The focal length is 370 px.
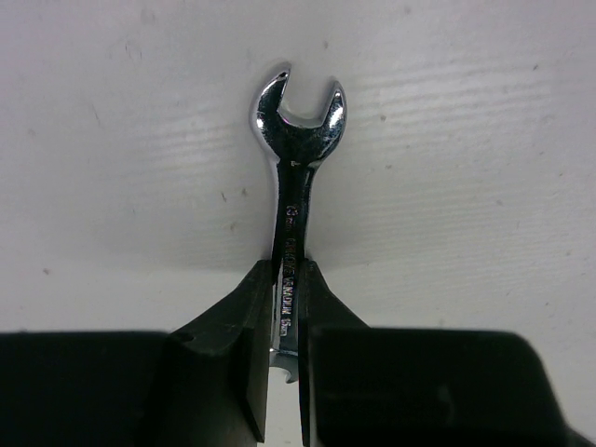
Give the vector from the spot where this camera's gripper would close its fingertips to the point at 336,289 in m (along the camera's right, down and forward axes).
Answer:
(0.021, 0.009, 0.005)

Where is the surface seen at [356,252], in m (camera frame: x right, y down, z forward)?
(0.022, 0.009, 0.142)

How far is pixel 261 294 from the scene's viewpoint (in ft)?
0.342

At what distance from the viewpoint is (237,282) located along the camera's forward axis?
15.2cm

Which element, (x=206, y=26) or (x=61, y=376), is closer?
(x=61, y=376)

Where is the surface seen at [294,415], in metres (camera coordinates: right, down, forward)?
(-0.003, 0.115, 0.223)

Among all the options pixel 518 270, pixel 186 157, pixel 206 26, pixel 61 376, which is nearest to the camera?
pixel 61 376

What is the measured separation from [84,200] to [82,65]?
48 millimetres

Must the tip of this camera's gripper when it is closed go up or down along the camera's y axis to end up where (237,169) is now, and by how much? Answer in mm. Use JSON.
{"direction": "up", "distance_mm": 36}

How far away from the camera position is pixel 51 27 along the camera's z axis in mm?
95

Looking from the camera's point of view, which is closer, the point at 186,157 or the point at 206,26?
the point at 206,26

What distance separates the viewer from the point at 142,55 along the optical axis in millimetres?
99

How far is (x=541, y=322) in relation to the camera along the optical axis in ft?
0.550

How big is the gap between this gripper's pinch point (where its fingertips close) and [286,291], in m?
0.009

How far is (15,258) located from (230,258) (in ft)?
0.286

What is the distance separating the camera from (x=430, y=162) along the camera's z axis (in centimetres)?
11.8

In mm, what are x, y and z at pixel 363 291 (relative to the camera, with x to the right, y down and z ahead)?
(27, 27, 155)

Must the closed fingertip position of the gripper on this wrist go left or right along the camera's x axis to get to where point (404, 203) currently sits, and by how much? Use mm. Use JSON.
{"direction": "right", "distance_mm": 43}

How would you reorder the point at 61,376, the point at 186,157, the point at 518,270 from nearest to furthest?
1. the point at 61,376
2. the point at 186,157
3. the point at 518,270

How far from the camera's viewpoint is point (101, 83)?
104 millimetres

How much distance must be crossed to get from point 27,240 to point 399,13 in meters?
0.152

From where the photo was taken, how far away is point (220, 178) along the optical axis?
12.2cm

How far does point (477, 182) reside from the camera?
0.403ft

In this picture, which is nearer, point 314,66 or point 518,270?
point 314,66

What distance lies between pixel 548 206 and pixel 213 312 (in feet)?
0.394

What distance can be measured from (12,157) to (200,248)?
2.67 inches

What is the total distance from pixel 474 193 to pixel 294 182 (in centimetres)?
6.3
